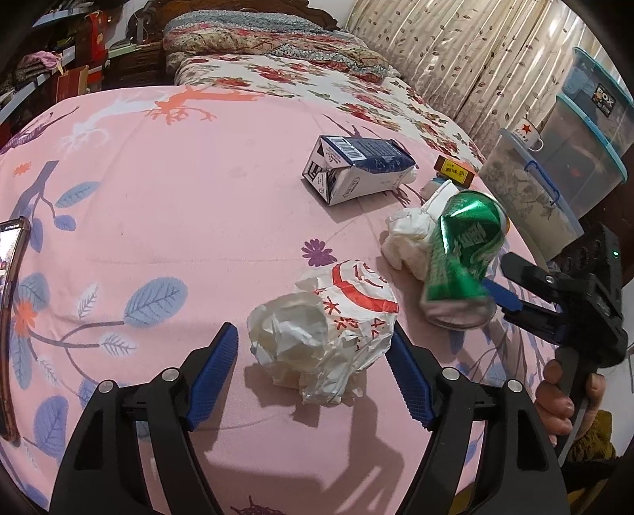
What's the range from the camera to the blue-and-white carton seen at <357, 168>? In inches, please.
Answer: around 7.0in
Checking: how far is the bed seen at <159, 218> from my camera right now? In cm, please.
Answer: around 14.8cm
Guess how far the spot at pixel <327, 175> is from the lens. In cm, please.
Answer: around 19.4cm
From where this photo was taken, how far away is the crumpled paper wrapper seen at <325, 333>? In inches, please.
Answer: around 3.3in
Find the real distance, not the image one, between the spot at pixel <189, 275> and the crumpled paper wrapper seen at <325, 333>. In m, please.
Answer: around 0.097m
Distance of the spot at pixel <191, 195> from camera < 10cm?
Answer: nope
